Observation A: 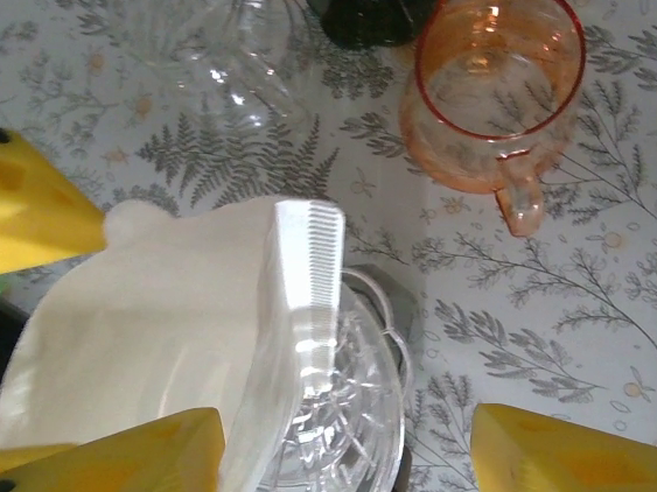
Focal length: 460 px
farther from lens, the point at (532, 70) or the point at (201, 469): the point at (532, 70)
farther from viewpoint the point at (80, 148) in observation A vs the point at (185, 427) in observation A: the point at (80, 148) in observation A
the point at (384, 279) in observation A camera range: 30.2 cm
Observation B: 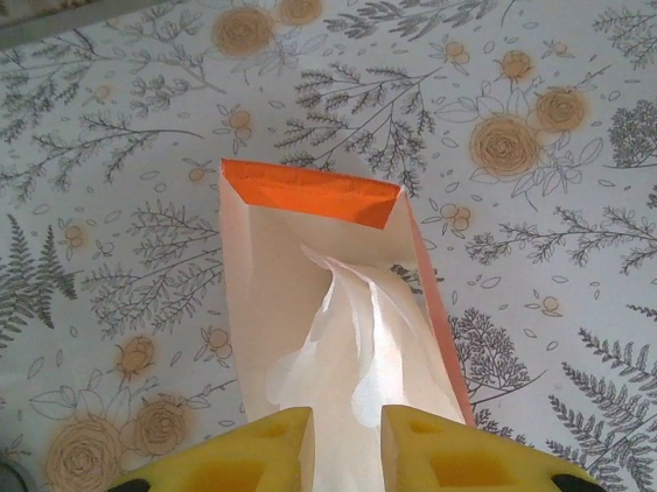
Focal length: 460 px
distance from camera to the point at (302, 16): 30.0 cm
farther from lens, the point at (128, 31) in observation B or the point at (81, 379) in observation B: the point at (128, 31) in observation B
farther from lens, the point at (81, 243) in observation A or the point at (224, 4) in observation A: the point at (224, 4) in observation A
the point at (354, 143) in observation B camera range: 27.0 cm
